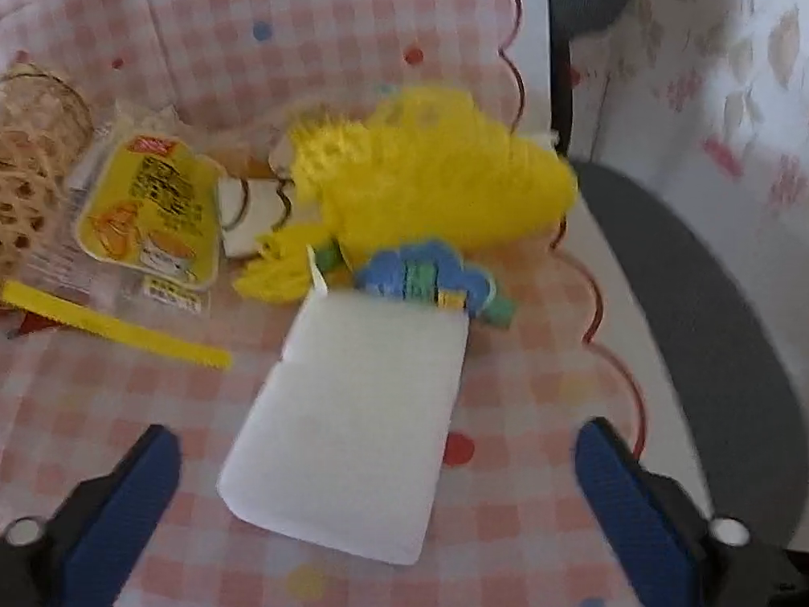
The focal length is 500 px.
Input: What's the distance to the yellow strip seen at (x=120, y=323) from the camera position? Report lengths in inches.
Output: Somewhere near 7.7 inches.
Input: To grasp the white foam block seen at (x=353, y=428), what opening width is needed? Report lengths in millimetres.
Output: About 69 millimetres.
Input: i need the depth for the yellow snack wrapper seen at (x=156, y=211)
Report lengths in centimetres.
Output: Roughly 25.6 centimetres.
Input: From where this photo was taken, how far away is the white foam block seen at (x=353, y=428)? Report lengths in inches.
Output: About 6.4 inches from the camera.
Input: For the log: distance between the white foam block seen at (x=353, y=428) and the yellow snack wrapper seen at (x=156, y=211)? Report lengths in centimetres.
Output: Looks like 17.4 centimetres.
